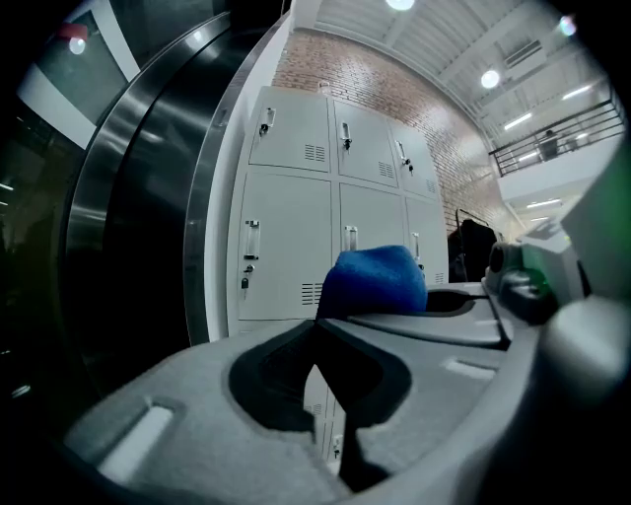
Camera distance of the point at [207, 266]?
32.8 centimetres or so.
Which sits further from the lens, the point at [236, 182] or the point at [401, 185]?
I'd go with the point at [401, 185].
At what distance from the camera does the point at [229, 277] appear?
36.1 centimetres, roughly.
